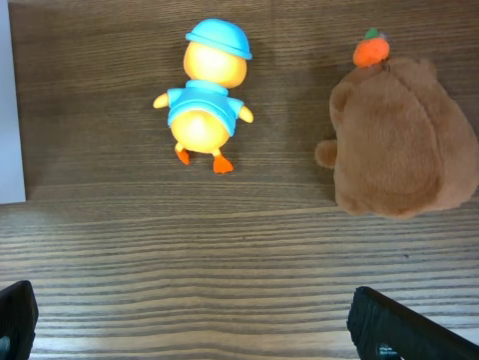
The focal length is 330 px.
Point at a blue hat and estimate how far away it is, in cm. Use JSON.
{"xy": [216, 33], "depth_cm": 24.1}
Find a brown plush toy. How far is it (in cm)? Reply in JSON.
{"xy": [402, 155], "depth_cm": 19.3}
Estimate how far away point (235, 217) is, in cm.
28.1
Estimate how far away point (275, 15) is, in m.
0.28
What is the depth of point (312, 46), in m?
0.28
